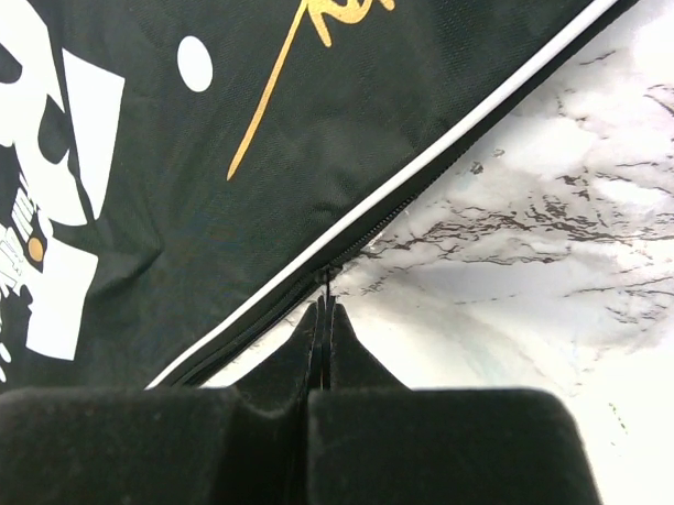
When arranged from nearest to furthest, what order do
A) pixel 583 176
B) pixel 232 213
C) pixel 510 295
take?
pixel 583 176 → pixel 510 295 → pixel 232 213

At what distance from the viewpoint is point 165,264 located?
20.0 centimetres

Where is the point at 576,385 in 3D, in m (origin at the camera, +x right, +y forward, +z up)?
(0.084, 0.148, -0.047)

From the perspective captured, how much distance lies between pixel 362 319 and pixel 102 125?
0.431 ft

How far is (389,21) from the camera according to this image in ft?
0.411

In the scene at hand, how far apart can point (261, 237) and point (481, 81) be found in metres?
0.098

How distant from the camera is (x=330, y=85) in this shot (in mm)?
141

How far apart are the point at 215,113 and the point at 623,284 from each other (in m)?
0.149

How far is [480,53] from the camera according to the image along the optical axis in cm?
11.9

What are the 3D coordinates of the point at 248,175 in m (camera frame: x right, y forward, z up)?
(-0.034, 0.166, 0.029)

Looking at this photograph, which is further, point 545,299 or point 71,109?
point 71,109

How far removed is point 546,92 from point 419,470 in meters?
0.121

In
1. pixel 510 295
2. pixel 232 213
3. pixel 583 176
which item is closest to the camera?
pixel 583 176

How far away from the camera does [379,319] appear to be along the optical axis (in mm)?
174

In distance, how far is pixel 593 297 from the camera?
0.135 m

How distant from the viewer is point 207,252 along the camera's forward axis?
188 millimetres

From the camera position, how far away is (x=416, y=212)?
151mm

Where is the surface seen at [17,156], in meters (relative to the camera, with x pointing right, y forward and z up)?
(-0.147, 0.199, 0.044)

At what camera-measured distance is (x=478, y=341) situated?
0.158 metres

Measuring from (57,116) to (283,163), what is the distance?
0.102 metres

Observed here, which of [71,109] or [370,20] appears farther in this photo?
[71,109]

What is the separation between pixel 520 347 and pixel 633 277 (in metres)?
0.043

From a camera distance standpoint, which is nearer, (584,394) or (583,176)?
(583,176)
